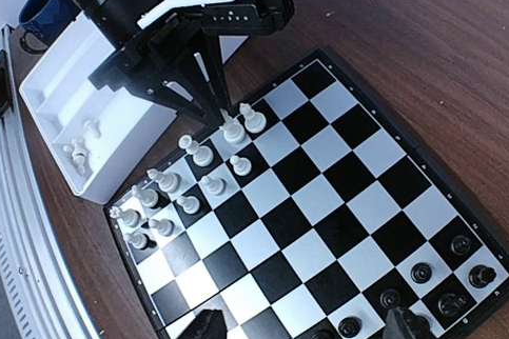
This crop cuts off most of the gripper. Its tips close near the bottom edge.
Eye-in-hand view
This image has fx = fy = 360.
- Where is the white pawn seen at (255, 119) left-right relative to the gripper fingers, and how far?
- Close to 1.6 inches to the left.
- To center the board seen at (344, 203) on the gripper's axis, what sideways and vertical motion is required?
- Aligning the claw with the board seen at (344, 203) in the gripper's frame takes 1.3 inches to the right and 2.8 inches down.
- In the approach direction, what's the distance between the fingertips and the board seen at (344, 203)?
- 6.7 inches in the pointing direction.
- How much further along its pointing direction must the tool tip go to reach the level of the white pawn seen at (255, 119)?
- I'd say 9.3 inches.
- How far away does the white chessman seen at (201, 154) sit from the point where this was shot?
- Looks like 12.5 inches.
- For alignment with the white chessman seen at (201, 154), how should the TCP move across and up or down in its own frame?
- Move 3.6 inches to the left and 2.1 inches down.
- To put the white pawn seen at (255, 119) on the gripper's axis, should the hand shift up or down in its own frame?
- In gripper coordinates, pointing straight at the white pawn seen at (255, 119) requires the gripper to move down.
